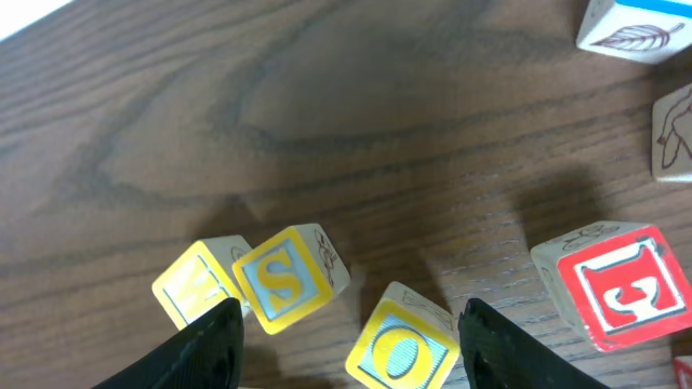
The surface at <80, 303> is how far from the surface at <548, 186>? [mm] 233 mm
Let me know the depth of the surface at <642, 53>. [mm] 125 mm
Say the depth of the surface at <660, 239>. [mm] 101 mm
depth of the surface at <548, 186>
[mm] 136 mm
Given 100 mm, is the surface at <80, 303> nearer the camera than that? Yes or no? no
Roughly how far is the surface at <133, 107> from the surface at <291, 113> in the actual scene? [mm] 89 mm
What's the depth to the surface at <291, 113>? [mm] 162 mm
